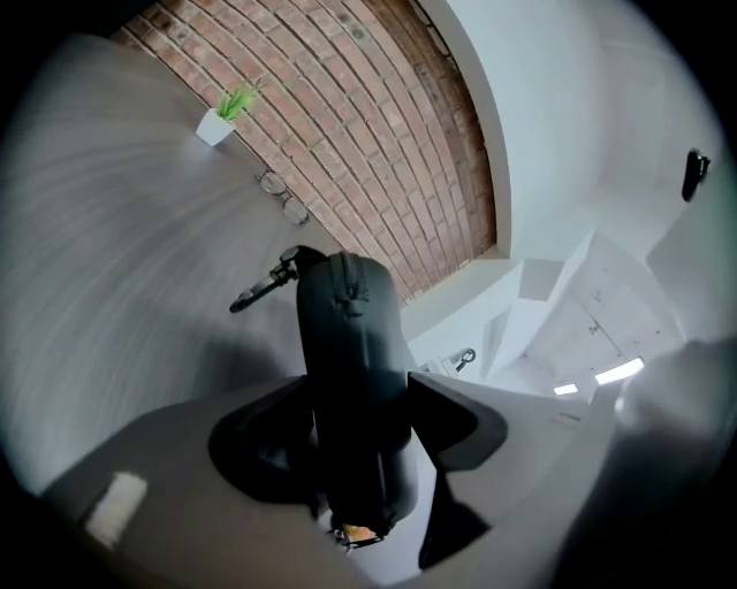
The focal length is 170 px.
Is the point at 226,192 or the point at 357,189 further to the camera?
the point at 357,189

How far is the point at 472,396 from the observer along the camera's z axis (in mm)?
67

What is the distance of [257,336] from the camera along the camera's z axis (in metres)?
0.12

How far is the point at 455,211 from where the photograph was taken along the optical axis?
641mm

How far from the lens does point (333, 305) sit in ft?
0.27

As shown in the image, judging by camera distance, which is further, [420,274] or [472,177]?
[420,274]

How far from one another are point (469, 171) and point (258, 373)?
0.83m

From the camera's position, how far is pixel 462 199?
0.61 meters

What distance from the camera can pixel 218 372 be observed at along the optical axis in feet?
0.25

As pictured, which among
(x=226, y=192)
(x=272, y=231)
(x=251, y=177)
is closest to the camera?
(x=226, y=192)

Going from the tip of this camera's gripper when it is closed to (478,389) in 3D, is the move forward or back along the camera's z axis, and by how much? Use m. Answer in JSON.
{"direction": "back", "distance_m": 0.039}

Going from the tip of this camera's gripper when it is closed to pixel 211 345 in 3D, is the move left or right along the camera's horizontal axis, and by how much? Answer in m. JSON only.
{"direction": "left", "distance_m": 0.099}

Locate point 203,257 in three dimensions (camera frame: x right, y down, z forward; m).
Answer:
(-0.125, -0.027, 0.107)

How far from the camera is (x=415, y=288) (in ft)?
2.89

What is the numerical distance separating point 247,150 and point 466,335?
136.0 centimetres

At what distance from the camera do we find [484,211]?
2.200 ft

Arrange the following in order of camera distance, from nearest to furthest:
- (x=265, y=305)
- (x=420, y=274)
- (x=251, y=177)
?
1. (x=265, y=305)
2. (x=251, y=177)
3. (x=420, y=274)

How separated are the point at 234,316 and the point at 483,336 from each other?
2302mm

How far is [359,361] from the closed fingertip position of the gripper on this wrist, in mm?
38

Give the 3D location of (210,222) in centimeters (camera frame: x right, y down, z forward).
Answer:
(-14.6, -6.5, 12.8)

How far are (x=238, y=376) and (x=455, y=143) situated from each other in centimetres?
78.6

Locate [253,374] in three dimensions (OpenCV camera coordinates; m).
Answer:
(-0.071, 0.055, 0.096)

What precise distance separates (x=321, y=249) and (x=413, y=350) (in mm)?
777

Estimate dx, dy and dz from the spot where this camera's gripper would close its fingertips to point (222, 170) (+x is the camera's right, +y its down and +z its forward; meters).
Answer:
(-0.215, -0.231, 0.073)

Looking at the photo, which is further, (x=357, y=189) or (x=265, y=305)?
(x=357, y=189)

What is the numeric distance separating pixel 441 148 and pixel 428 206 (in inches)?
8.36

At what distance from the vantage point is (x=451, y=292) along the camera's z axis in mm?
846
